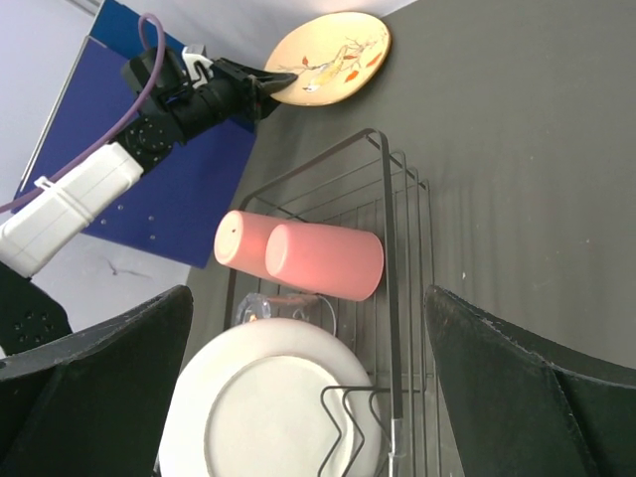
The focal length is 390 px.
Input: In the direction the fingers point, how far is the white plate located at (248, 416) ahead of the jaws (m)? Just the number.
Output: 0.019
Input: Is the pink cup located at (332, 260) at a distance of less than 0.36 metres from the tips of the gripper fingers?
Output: yes
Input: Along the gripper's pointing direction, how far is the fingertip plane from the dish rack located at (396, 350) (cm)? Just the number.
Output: 3.7
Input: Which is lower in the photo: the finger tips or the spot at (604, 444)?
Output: the spot at (604, 444)
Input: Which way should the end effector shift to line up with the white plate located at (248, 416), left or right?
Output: left
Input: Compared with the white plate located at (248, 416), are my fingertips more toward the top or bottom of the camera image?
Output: top
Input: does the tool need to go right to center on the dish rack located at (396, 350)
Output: yes
